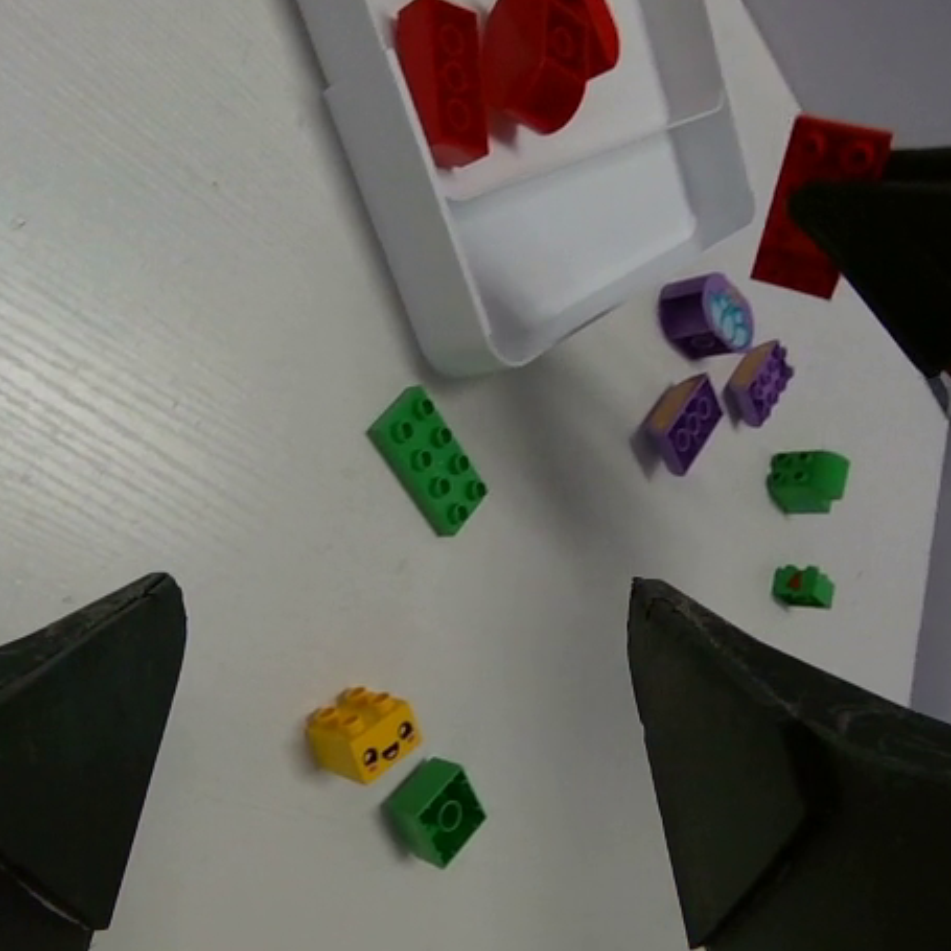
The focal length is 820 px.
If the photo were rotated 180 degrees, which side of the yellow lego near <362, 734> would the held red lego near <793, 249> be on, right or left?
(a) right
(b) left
b
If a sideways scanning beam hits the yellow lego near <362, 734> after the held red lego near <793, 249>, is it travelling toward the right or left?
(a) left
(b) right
a
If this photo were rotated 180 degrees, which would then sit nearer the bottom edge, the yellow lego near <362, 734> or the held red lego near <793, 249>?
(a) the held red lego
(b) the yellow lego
a
